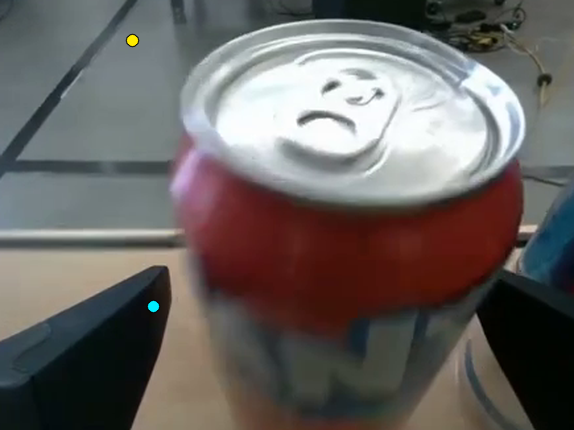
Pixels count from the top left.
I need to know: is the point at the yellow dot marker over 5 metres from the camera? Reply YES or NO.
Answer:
NO
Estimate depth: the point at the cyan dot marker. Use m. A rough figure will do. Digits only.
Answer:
0.1
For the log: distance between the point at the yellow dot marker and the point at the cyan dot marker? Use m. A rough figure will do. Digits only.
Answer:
2.5
